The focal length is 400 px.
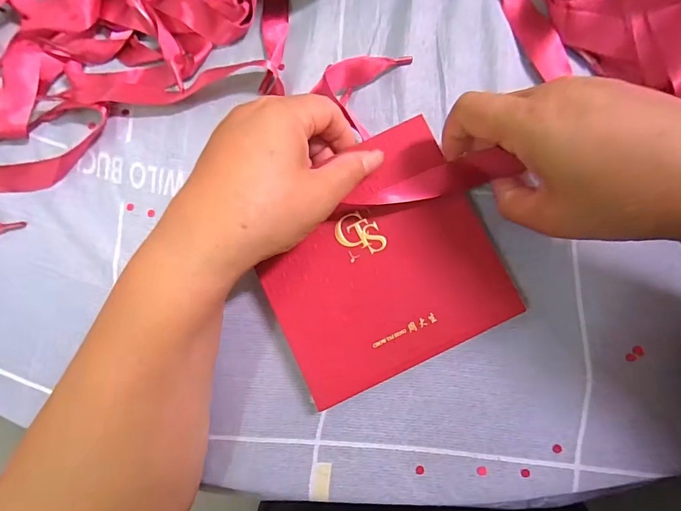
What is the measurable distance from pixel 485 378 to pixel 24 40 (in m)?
0.389

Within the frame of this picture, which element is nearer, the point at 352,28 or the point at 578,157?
the point at 578,157

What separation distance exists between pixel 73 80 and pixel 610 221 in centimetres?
35.1

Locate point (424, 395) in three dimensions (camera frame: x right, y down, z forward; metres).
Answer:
(0.053, 0.088, 0.252)

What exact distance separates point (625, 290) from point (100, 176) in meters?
0.364

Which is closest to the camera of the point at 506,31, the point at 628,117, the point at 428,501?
the point at 628,117

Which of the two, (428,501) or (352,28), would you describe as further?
(352,28)

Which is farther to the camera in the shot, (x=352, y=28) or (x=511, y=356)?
(x=352, y=28)

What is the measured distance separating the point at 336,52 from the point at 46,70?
0.216 m

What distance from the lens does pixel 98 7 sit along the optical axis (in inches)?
11.55

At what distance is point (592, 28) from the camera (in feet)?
0.870

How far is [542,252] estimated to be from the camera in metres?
0.259

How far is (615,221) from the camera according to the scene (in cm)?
17.3

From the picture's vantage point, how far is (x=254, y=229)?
0.185 meters

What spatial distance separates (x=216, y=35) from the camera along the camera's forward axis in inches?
11.58

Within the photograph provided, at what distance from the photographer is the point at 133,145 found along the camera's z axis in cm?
29.3

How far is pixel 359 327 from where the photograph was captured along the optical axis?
24.7cm

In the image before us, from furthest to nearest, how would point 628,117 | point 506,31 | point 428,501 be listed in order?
point 506,31, point 428,501, point 628,117

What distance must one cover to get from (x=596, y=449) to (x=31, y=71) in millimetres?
454

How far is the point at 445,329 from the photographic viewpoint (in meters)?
0.242

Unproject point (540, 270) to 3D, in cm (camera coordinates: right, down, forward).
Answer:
(12.8, 1.0, 25.8)

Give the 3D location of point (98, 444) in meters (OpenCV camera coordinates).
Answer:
(-0.119, 0.093, 0.196)

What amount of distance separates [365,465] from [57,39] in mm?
372
